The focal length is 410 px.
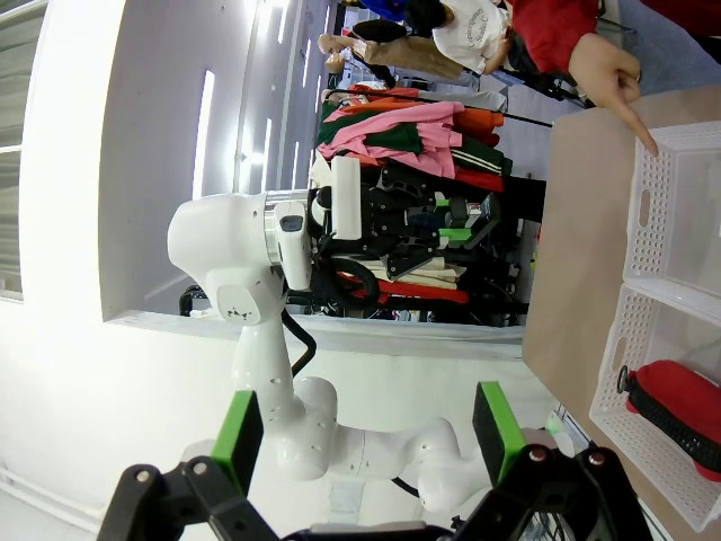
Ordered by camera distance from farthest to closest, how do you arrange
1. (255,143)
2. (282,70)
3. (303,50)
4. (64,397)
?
(303,50) → (282,70) → (255,143) → (64,397)

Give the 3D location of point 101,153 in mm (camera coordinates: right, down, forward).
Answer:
(-1150, -545, 1494)

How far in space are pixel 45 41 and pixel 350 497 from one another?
8.443ft

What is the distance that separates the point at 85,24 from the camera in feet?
4.201

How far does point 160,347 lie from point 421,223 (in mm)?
1506

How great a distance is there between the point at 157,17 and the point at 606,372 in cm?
237.7

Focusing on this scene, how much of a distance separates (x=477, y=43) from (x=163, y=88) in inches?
68.19

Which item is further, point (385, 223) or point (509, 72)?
point (509, 72)

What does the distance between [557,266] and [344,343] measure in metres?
1.242

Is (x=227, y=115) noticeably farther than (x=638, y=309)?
Yes

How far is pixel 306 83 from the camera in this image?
5.069 meters

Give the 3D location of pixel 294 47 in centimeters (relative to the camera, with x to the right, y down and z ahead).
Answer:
(-80.0, -273.1, 429.7)

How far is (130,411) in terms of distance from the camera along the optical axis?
1608 mm

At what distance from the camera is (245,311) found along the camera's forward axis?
1.573 feet

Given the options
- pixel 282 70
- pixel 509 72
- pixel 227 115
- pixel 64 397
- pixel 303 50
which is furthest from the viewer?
pixel 303 50

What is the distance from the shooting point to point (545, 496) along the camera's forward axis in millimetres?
88

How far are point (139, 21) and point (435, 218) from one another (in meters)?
1.955

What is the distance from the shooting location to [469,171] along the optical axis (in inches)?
69.08

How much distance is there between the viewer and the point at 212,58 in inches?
98.19

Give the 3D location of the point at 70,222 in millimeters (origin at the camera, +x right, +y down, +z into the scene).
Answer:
(-1291, -241, 1474)

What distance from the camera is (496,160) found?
175.0 cm

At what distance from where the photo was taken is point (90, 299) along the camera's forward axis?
153.9 centimetres

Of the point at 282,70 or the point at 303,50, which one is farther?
the point at 303,50
